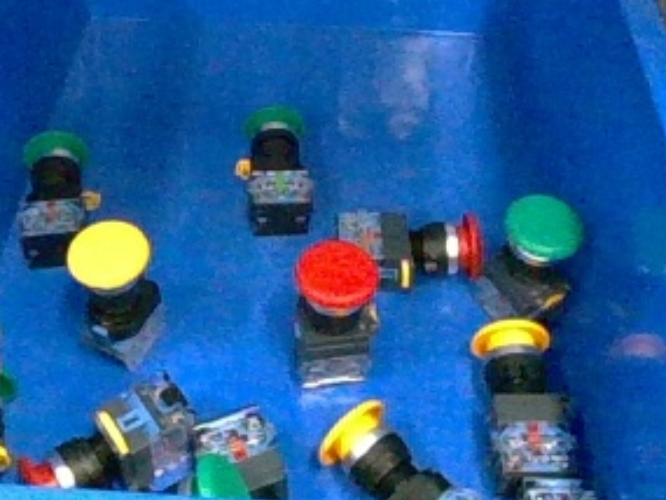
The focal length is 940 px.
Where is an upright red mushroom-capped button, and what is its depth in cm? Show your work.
Pixel: (335, 274)
Edges: (307, 248), (365, 306)
Size in pixels = √((365 − 307)² + (306 − 248)²) = 82 px
Real size ≈ 4.0 cm
Depth = focal length × real size ÷ size in pixels = 940 × 4.0 ÷ 82 = 45.9 cm
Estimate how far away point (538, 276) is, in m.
0.475
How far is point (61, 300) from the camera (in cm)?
51.4
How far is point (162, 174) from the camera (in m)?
0.594
